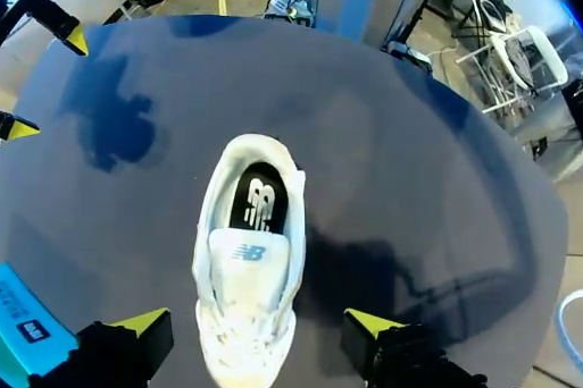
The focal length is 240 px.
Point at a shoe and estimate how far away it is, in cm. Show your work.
Location: (243, 286)
Opposite edges: (193, 260), (303, 274)
Size in the image = √((303 - 193)² + (274 - 260)²) = 111 px
Actual size ≈ 8.9 cm
Distance = focal length × actual size / size in the image = 240 × 8.9 / 111 = 19.2 cm
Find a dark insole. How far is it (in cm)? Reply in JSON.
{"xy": [260, 203], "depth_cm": 24.1}
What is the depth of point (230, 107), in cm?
29.9
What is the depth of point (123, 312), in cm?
29.9
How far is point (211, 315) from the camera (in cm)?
20.2
